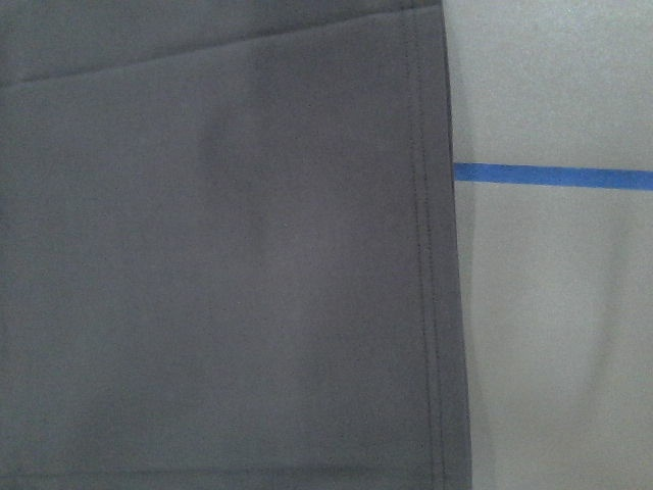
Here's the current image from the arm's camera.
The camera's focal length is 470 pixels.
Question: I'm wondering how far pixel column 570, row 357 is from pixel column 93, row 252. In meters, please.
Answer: approx 0.305 m

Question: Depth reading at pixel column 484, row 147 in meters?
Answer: Looks like 0.260 m.

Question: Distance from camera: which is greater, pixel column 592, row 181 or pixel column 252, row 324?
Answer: I'd go with pixel column 252, row 324.

